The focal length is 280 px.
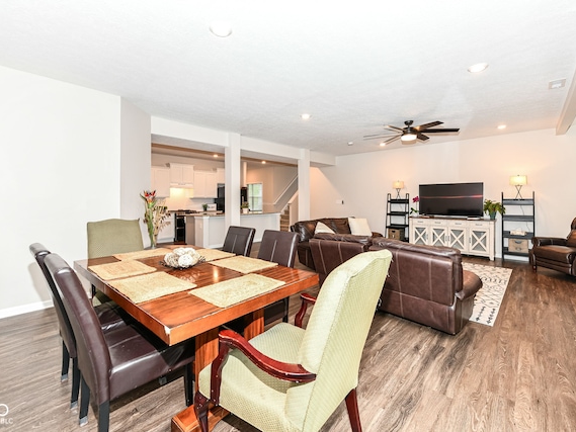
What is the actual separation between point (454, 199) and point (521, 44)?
14.4 feet

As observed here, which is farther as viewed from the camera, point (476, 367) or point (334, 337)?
point (476, 367)

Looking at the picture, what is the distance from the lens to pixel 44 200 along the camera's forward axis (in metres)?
3.11

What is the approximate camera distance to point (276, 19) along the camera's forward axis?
2052 millimetres

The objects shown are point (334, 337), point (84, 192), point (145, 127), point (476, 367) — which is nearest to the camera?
point (334, 337)

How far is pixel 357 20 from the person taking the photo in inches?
81.2

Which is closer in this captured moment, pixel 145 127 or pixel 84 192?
pixel 84 192

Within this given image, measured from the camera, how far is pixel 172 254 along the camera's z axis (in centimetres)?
208

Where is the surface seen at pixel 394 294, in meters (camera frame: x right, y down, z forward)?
(1.09, 0.81, 2.82)

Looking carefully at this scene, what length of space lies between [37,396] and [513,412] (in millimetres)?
2970

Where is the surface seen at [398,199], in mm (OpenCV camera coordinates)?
(2902, -424, 7214)

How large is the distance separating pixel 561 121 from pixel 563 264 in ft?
7.56

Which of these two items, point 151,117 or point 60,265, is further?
point 151,117

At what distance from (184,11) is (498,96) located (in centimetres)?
387

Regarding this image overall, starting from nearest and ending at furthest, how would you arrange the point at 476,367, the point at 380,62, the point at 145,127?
the point at 476,367 → the point at 380,62 → the point at 145,127

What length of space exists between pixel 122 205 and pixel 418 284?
12.2 feet

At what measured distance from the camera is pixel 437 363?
2148 mm

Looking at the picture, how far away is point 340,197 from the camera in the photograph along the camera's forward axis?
8.56 m

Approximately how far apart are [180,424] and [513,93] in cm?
482

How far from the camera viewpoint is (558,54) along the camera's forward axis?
2521 millimetres

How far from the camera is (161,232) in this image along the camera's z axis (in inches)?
306

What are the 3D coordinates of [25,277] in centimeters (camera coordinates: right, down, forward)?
(-287, 68, 305)

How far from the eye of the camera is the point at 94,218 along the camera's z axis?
3.49 metres
